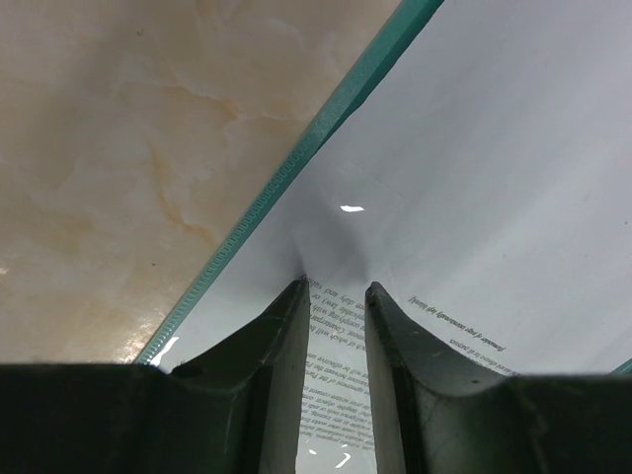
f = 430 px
Input: Quick check: how far is the surface at (x=471, y=232) from the surface at (x=593, y=456), in centimetres? Just the number.
Output: 13.7
Input: Please give distance of the surface at (x=592, y=173) from the surface at (x=349, y=194). (in centimetres) Just the number.
Output: 9.7
Input: What's the distance to the surface at (x=349, y=194) from the camera position, in centimetres? Just the number.
Output: 13.6
Input: Let me know the depth of the surface at (x=281, y=297). (in centimetres) Just the number.
Output: 12.5
